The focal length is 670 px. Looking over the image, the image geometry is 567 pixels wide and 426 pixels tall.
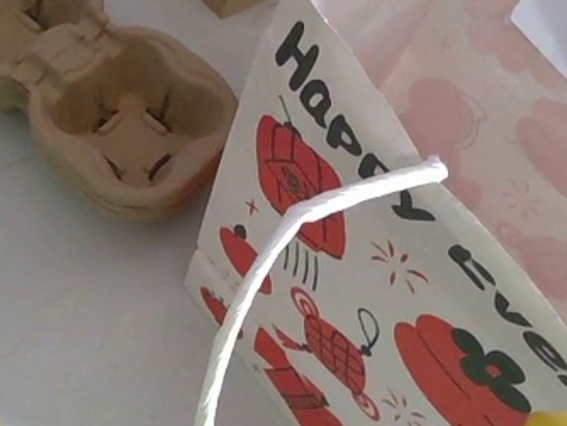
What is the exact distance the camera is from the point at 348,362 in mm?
276

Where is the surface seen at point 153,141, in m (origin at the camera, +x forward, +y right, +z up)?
(0.407, -0.080, 0.044)

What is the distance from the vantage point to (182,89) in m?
0.393

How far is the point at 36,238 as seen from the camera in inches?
15.36

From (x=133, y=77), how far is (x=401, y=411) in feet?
0.831

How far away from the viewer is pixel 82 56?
1.232 ft

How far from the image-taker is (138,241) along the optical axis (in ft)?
1.337

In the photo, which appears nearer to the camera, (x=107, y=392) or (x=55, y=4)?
(x=107, y=392)

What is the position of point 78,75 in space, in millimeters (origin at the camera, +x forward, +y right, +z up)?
(372, -116, 78)

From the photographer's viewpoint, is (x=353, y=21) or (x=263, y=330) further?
(x=263, y=330)

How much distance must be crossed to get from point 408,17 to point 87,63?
191mm

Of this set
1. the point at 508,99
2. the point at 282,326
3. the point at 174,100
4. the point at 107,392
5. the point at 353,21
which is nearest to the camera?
the point at 353,21

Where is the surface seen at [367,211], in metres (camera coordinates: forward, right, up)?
(0.206, 0.026, 0.001)

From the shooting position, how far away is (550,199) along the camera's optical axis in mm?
302

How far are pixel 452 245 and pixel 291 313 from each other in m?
0.131

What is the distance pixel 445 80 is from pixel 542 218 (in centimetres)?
7.7

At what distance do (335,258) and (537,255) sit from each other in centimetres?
12.9

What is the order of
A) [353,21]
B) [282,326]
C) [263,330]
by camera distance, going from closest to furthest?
[353,21] → [282,326] → [263,330]

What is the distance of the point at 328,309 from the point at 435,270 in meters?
0.078

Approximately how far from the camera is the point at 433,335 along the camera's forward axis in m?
0.220

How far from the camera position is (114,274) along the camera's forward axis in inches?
15.52

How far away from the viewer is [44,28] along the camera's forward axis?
1.399 ft
